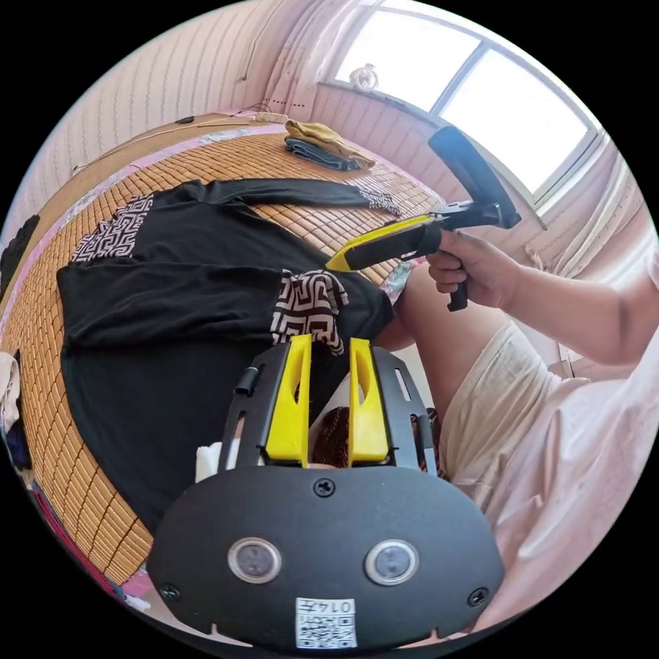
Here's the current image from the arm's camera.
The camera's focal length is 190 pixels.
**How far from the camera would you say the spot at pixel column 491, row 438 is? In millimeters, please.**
Approximately 173 millimeters

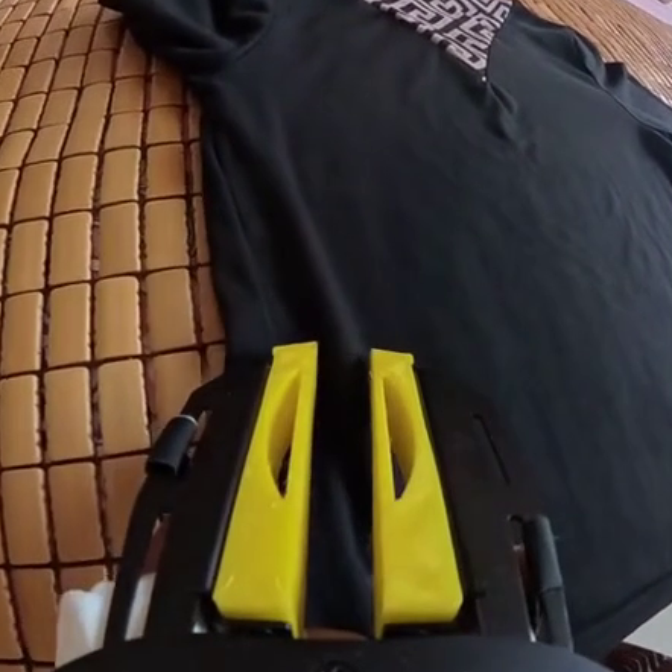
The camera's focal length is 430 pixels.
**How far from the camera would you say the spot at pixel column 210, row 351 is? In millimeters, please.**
Approximately 172 millimeters

